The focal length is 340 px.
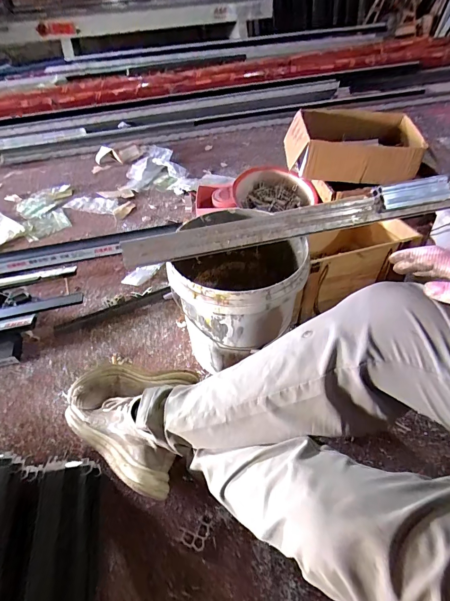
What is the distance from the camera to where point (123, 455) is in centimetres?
57.7

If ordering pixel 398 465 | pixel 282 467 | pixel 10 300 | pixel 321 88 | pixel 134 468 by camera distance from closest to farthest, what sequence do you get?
pixel 282 467 → pixel 134 468 → pixel 398 465 → pixel 10 300 → pixel 321 88

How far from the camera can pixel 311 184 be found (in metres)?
1.187

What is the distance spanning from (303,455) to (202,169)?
1754mm

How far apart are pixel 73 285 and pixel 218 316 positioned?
2.379 ft

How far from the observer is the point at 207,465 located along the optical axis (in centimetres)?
51.6

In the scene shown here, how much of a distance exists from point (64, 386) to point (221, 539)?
20.31 inches

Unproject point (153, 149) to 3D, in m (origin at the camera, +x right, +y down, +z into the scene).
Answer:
(-0.436, -0.923, 2.055)

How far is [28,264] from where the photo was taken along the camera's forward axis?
1.207 m

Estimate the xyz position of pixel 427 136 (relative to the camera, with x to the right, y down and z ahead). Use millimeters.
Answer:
(1231, -998, 2035)

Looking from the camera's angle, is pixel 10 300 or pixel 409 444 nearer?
pixel 409 444

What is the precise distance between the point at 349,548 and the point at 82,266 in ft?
3.808

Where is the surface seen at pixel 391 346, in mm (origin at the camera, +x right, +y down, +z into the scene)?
(205, 57, 413)

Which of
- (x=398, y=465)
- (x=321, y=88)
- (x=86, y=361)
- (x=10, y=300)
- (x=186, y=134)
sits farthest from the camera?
(x=321, y=88)

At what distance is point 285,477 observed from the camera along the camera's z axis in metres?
0.390

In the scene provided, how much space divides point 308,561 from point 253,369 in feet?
0.819

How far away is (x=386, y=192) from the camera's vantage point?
27.77 inches

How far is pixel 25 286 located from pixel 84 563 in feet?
2.718

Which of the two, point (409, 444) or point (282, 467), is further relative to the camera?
point (409, 444)

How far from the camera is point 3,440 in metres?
0.754

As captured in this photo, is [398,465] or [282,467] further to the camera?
[398,465]

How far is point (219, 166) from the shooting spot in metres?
1.897

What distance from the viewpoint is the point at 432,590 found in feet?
0.886
